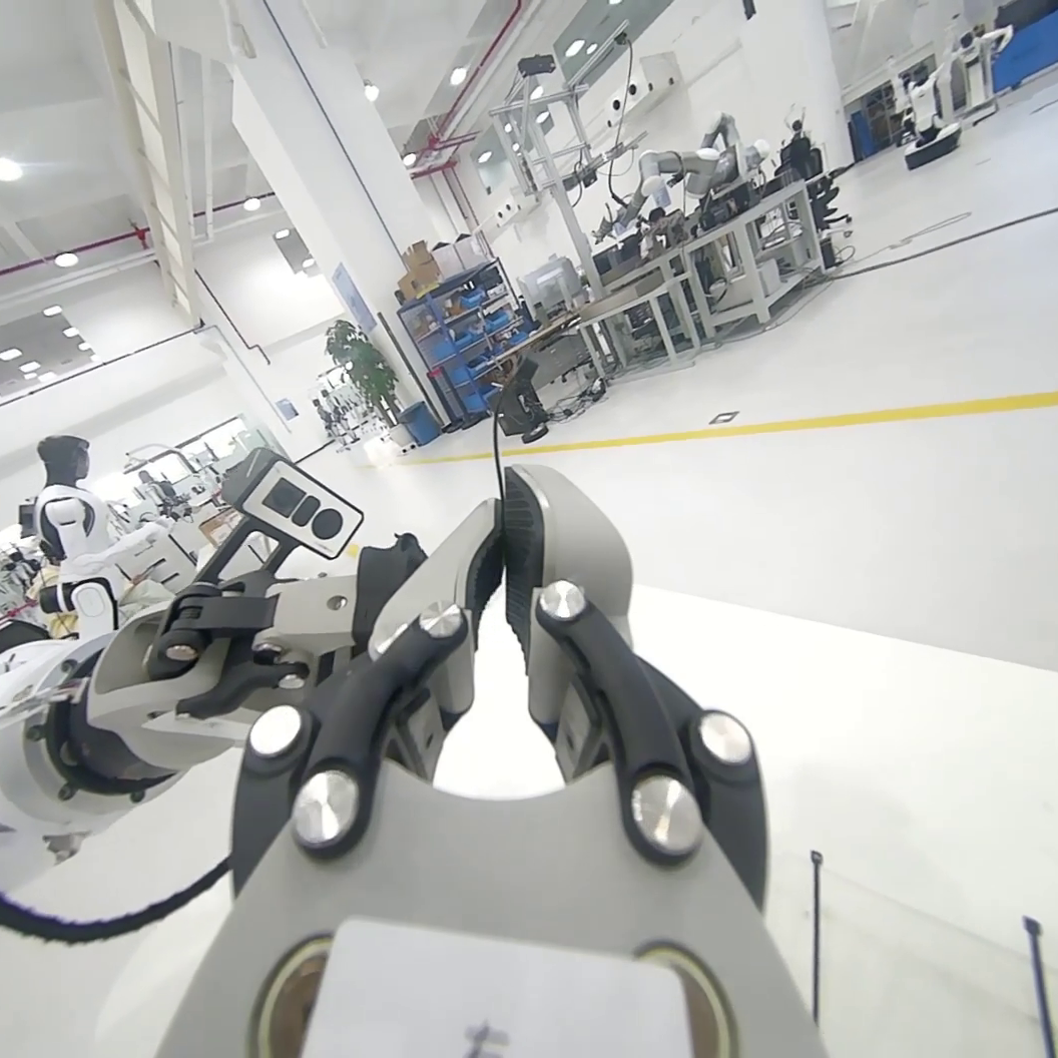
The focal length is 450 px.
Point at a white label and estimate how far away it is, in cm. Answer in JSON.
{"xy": [402, 990], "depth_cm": 4.3}
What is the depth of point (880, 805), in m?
0.26
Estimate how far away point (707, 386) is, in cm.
287.7
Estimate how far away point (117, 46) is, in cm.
383.9
